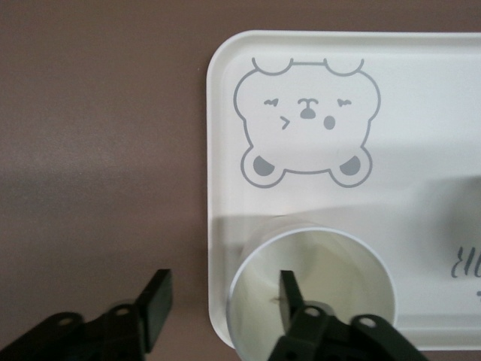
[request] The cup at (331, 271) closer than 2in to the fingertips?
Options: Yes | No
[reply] No
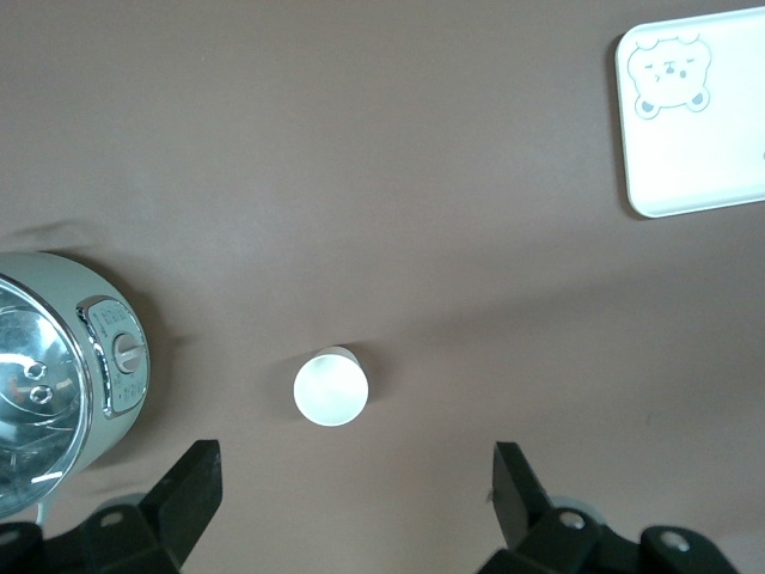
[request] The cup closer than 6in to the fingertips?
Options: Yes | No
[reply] No
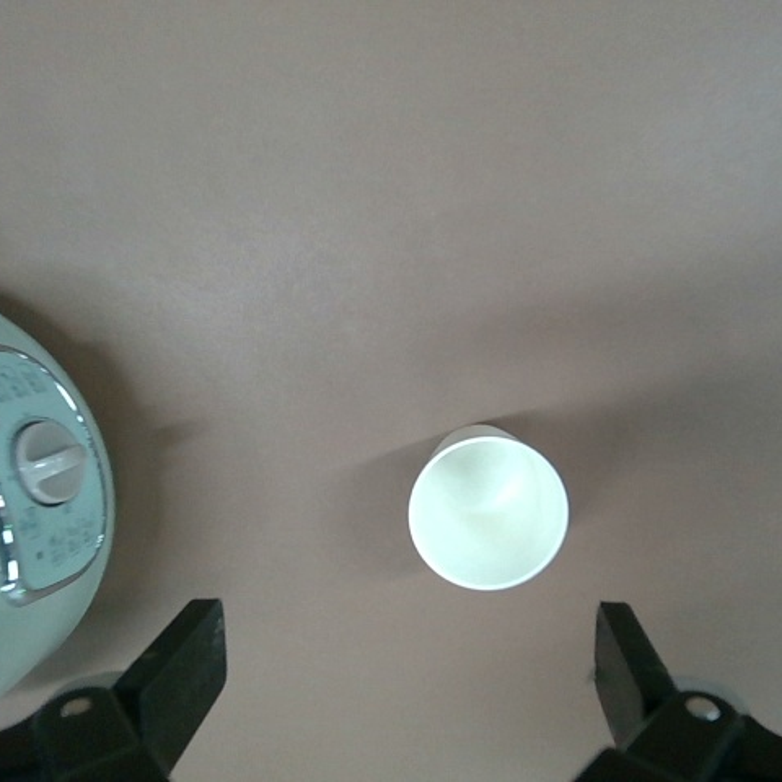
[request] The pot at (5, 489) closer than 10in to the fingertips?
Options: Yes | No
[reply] Yes
